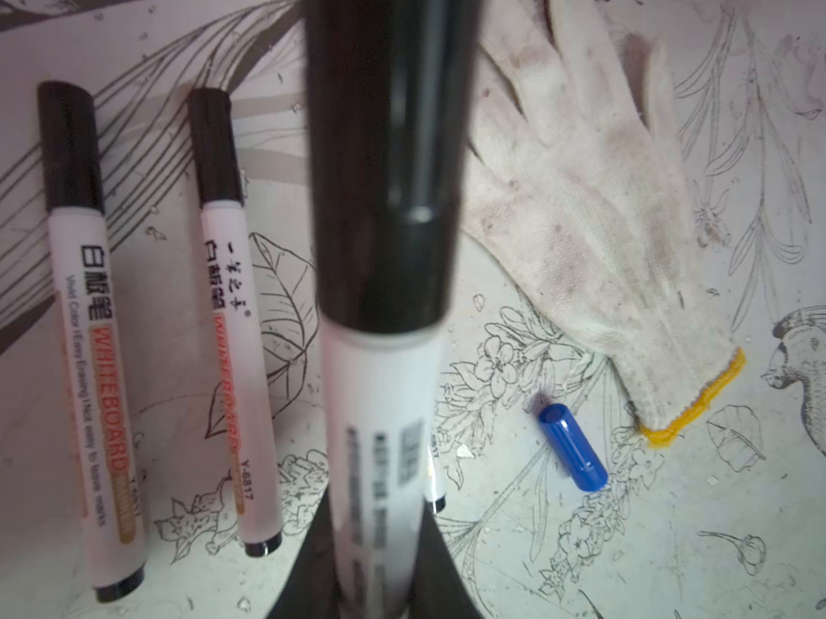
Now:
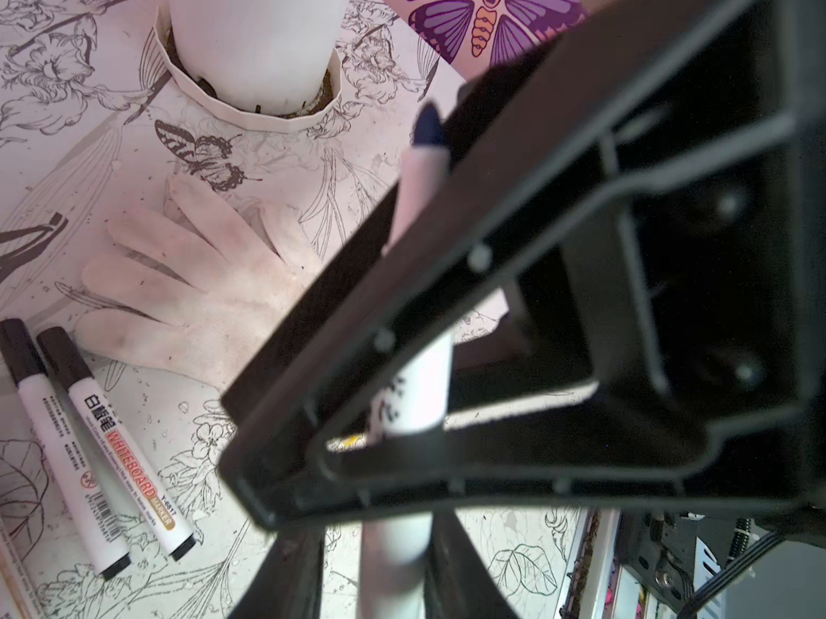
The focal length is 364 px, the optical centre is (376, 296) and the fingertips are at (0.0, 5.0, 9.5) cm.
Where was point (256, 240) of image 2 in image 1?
[625, 94]
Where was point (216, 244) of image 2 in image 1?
[575, 77]
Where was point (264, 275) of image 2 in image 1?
[624, 158]
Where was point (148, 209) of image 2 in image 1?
out of view
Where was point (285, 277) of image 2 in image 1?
[657, 174]
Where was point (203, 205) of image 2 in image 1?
[573, 6]
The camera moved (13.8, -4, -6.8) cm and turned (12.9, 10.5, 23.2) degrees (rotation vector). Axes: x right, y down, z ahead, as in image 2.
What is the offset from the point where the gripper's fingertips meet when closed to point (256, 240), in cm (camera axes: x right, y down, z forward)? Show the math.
Match in image 1: (625, 94)
Lens distortion: small
With the camera's turn undone = (625, 94) rotated by (-12.9, -10.5, -23.2) degrees = (454, 147)
Parallax in x = 454 − 256 = 198 px
Pixels from centre = 454 − 376 = 78 px
Depth = (focal length × move right − pixels from centre × move ahead) / parallax = (364 × 13.8 − 78 × (-6.8)) / 198 = (5023.2 − (-530.4)) / 198 = 5553.6 / 198 = 28.0 cm
Right of the camera ≈ -9.2 cm
Down from the camera ≈ -4.1 cm
From the fingertips = (right, down, depth) − fingertips = (-9.2, -4.1, 28.0) − (0.0, 5.0, 9.5) = (-9.2, -9.1, 18.5) cm
Would closing now pinch that exact spot? no
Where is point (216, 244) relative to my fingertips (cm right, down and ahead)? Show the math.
Match in image 1: (575, 77)
Lens distortion: small
With the camera's turn undone = (575, 77) rotated by (-12.9, -10.5, -23.2) degrees = (412, 147)
Parallax in x = 412 − 216 = 196 px
Pixels from centre = 412 − 376 = 36 px
Depth = (focal length × move right − pixels from centre × move ahead) / parallax = (364 × 13.8 − 36 × (-6.8)) / 196 = (5023.2 − (-244.8)) / 196 = 5268 / 196 = 26.9 cm
Right of the camera ≈ -11.7 cm
Down from the camera ≈ -3.6 cm
From the fingertips = (right, down, depth) − fingertips = (-11.7, -3.6, 26.9) − (0.0, 5.0, 9.5) = (-11.7, -8.6, 17.4) cm
Would closing now pinch that exact spot? no
